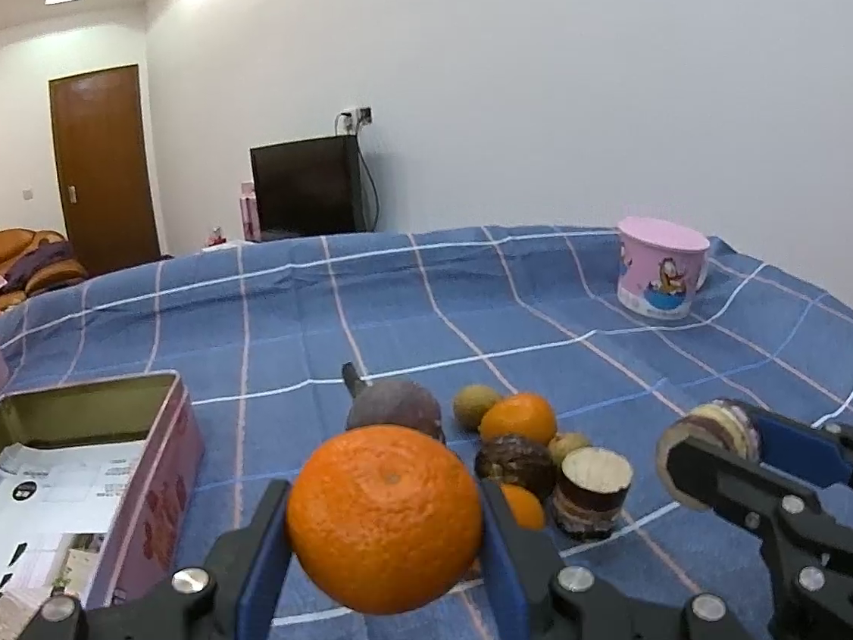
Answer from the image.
[request] From the camera, which is not to the right of the other, the pink cartoon cup or the large orange at <381, 507>?
[reply] the large orange
[request] For a person facing the camera, which one is on their left, the pink cartoon cup or the large orange at <381, 507>?
[reply] the pink cartoon cup
[request] For a grab at the centre of this view, which way should the robot correct to get the pink tin at <145, 408>, left or right?
[reply] left
[request] Want the pink tin at <145, 408> farther from the image centre? Push it from which side, left or right?
[reply] right
